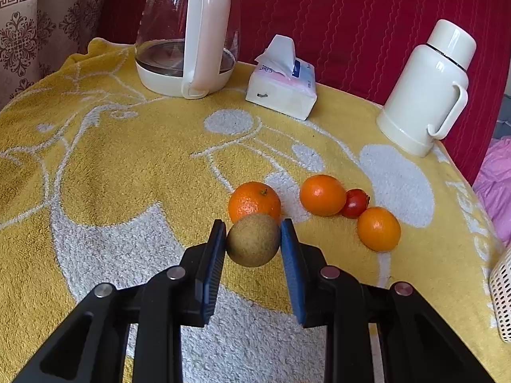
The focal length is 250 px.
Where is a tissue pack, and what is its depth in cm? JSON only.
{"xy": [283, 84], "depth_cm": 31.0}
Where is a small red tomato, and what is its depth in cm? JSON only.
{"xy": [355, 202], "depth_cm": 21.1}
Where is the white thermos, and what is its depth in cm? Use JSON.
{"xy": [426, 92], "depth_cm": 31.1}
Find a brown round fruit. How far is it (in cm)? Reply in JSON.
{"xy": [252, 240], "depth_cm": 11.5}
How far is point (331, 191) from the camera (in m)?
0.20
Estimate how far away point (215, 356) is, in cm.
11.2
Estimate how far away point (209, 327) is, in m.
0.12
